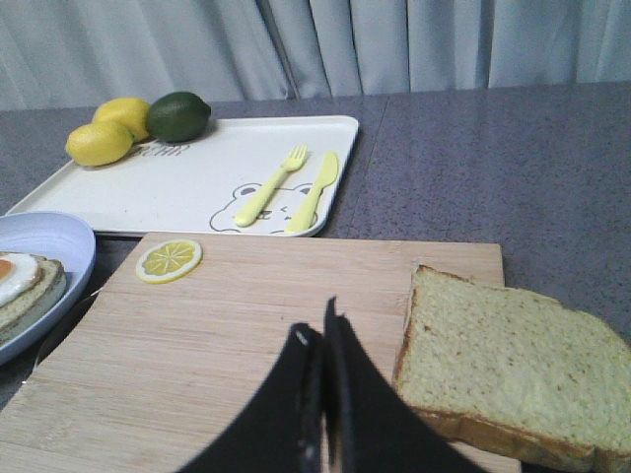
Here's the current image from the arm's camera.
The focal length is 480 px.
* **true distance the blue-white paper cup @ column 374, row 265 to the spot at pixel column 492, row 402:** No blue-white paper cup in view
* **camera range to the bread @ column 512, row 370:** 28.4 cm
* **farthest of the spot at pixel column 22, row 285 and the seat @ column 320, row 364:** Not visible
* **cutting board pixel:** column 226, row 346
